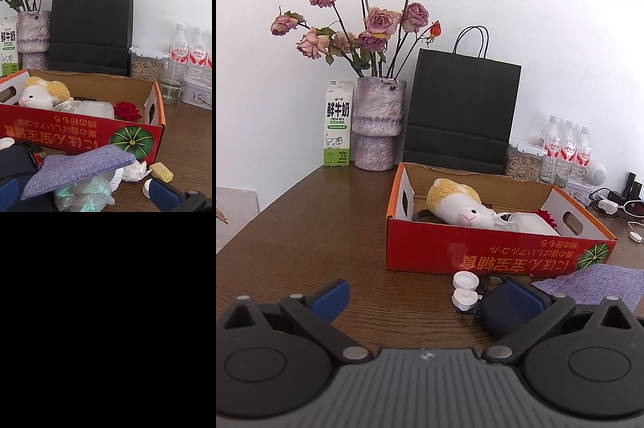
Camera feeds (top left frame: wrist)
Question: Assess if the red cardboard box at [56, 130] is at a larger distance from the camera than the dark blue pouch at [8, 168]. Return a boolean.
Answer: True

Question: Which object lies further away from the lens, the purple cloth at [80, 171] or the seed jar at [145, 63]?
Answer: seed jar

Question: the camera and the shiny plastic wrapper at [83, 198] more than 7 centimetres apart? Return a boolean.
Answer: True

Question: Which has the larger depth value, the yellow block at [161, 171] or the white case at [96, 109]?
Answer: white case

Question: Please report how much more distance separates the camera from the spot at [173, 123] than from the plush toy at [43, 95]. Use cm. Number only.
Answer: 7.6

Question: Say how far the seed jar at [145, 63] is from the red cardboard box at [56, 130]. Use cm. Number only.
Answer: 38.8

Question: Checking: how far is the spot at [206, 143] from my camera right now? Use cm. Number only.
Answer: 36.0

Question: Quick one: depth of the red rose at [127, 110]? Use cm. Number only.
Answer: 39.5

